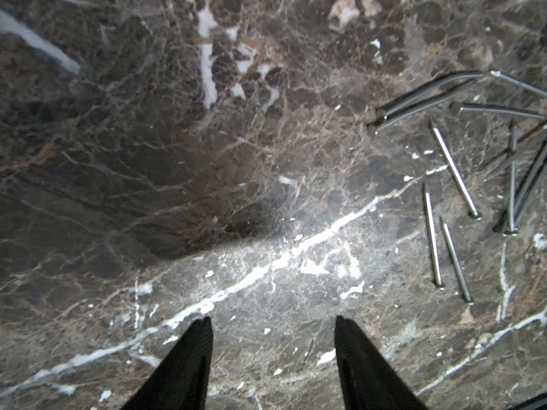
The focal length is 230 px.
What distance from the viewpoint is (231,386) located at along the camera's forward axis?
15.6 centimetres

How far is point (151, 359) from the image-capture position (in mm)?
139

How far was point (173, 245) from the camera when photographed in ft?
0.406

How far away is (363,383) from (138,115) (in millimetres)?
132

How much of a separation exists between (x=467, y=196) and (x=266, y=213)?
0.134 meters

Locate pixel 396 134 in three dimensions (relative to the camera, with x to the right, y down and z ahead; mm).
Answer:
(72, -39, 133)

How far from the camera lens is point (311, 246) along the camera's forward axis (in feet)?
0.463

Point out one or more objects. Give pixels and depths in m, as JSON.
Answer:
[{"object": "scattered nails", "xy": [455, 172], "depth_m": 0.145}]

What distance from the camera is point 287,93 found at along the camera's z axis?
0.116 m

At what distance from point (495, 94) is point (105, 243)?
0.780ft

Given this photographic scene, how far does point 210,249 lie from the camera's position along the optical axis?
129 mm

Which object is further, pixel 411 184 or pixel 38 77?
pixel 411 184

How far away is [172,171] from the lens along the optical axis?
0.114 metres

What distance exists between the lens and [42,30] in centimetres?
9.1

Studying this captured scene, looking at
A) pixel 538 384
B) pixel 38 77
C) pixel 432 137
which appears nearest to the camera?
pixel 38 77

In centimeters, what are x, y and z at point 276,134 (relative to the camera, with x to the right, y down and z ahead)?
(0.1, -3.5, 12.0)

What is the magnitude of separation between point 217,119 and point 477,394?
0.314 meters

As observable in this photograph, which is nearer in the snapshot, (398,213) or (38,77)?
(38,77)
